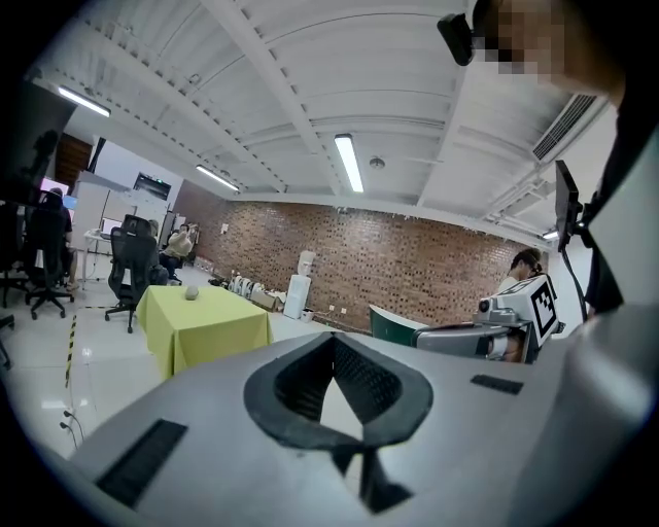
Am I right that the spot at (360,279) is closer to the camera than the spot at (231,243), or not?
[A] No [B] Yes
B
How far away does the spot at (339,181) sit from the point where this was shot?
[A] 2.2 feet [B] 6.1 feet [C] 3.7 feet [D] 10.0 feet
D
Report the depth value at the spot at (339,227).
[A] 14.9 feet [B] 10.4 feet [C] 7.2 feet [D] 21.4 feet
B
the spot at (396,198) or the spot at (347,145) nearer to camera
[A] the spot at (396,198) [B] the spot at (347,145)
B
